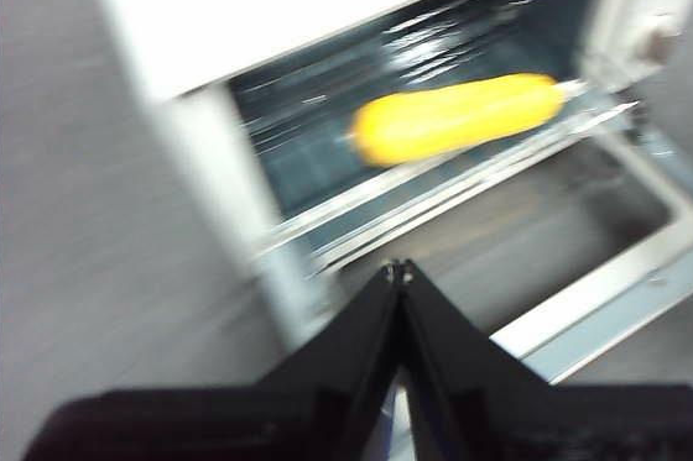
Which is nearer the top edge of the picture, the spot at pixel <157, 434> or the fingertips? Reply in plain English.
The fingertips are closer to the top edge than the spot at pixel <157, 434>.
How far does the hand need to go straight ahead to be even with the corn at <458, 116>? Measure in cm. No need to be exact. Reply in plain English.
I'd say 23 cm.
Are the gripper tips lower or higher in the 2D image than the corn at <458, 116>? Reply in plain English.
The gripper tips are lower in the 2D image.
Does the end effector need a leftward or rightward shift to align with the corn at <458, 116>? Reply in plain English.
Pretty sure it's right.
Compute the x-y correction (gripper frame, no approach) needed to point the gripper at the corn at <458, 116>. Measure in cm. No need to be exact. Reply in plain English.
The gripper should go 4 cm to the right and 2 cm down.
